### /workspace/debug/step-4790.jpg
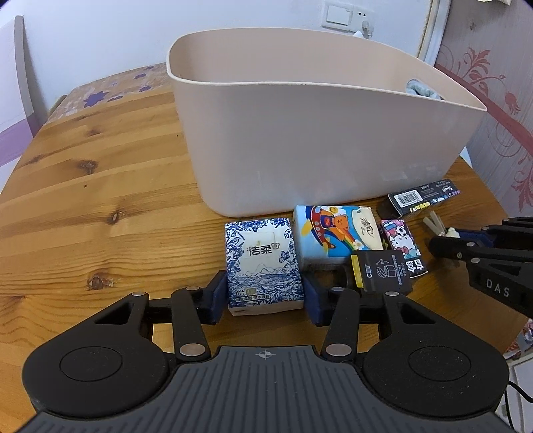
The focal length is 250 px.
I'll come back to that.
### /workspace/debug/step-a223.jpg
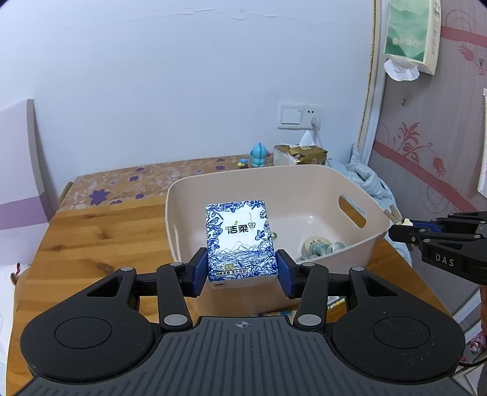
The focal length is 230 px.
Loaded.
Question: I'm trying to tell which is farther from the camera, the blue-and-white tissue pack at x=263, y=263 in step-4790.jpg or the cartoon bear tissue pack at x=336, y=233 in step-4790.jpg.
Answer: That would be the cartoon bear tissue pack.

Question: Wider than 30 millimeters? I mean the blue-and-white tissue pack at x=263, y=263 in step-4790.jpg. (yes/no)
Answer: Yes.

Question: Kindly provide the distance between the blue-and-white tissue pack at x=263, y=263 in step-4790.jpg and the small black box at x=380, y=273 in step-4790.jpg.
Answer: roughly 75 millimeters

